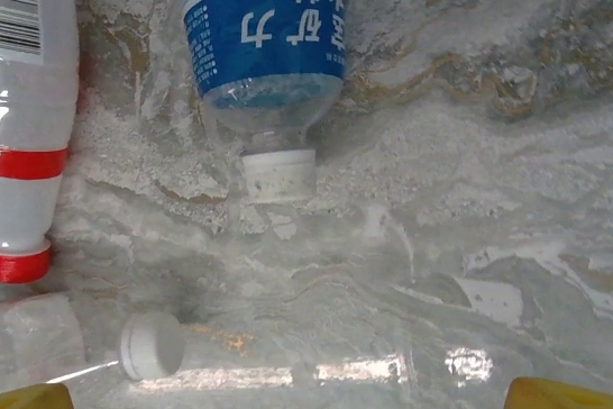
- If a spotlight crossed the photo starting at the right edge, would it light the red cap at pixel (10, 269) after or before lighting the centre?
= after
- Someone told to hand over the left one of the red cap at pixel (10, 269) and the blue-labelled bottle at pixel (265, 27), as seen in this photo, gives the red cap at pixel (10, 269). Was that wrong?
= no
- If a sonar at the camera pinged, whose echo would come back last, the blue-labelled bottle at pixel (265, 27) or the red cap at pixel (10, 269)?
= the red cap
- If a sensor reports each object's distance from the lens in meters, which reading would be higher, the red cap at pixel (10, 269) or the blue-labelled bottle at pixel (265, 27)?
= the red cap
